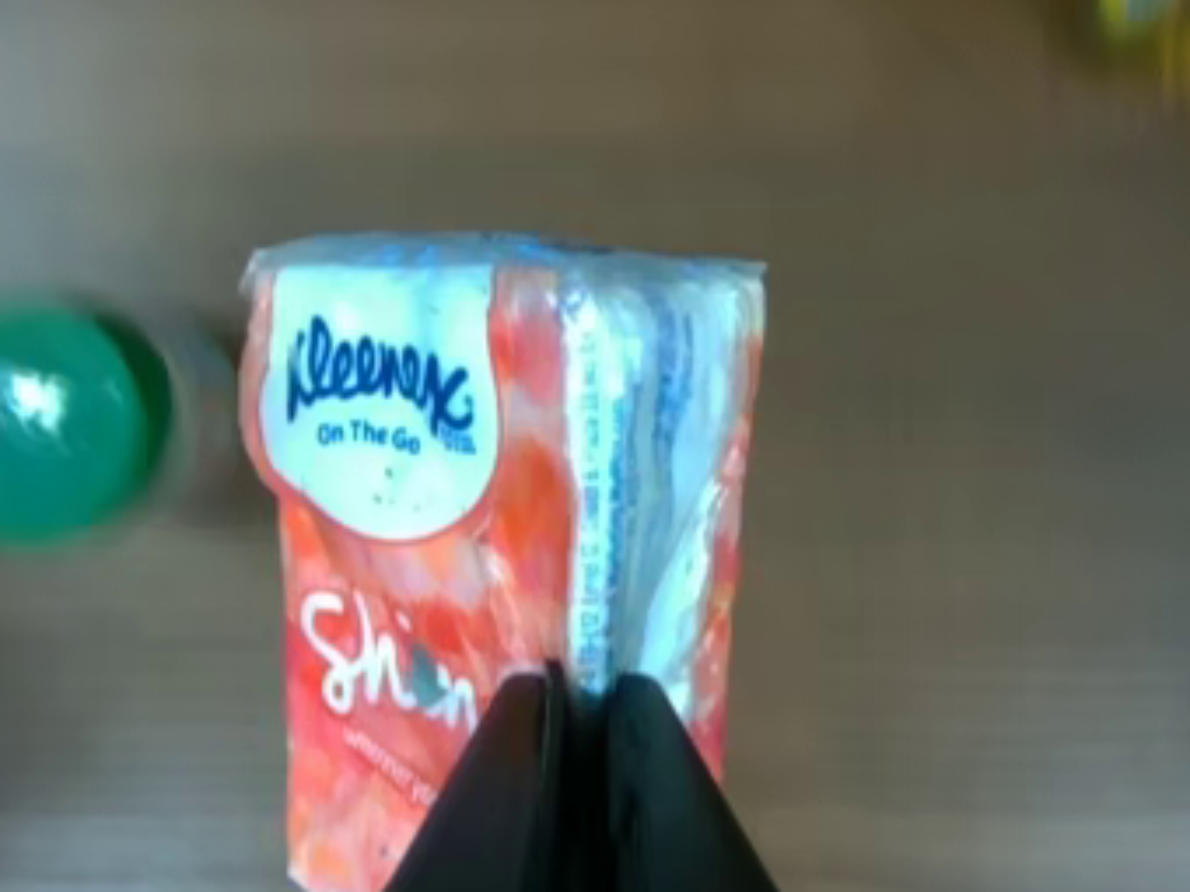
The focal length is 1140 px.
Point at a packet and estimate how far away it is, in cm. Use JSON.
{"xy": [498, 379], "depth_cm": 9.6}
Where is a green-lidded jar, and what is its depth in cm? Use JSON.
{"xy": [71, 400], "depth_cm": 28.7}
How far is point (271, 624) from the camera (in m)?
0.37
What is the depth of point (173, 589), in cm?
37.0
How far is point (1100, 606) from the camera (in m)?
0.36
